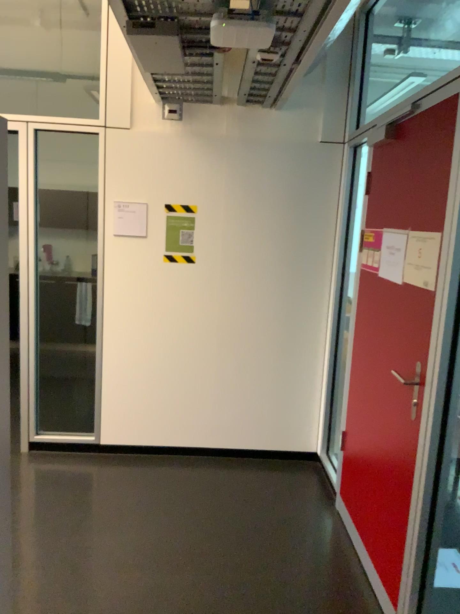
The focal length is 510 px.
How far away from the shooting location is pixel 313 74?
3.23m

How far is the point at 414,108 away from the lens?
6.86 feet

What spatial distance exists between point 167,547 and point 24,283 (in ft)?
5.11

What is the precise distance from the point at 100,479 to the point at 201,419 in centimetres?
76

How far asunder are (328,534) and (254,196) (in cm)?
202

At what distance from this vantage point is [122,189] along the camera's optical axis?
324cm

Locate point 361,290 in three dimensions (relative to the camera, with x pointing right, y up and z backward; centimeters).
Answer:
(71, 5, -273)

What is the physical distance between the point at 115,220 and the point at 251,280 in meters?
0.96

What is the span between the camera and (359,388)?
2717 mm

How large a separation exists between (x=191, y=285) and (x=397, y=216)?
4.92ft

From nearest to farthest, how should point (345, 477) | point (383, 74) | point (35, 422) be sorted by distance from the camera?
point (345, 477) → point (383, 74) → point (35, 422)

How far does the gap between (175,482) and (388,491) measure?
141cm

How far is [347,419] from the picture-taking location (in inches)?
114

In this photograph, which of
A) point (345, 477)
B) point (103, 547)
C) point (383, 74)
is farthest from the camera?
point (383, 74)

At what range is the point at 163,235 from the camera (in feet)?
10.8

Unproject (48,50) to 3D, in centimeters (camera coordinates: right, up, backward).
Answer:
(-139, 191, -393)

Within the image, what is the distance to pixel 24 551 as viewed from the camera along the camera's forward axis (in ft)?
7.83

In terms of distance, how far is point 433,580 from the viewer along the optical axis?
220 centimetres

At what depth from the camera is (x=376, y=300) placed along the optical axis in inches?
99.4

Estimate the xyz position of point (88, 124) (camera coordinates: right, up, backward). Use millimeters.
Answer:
(-775, 968, -2832)

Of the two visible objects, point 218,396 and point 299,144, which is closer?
point 299,144

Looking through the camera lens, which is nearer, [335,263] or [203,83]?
[203,83]

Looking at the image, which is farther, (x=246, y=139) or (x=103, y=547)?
(x=246, y=139)
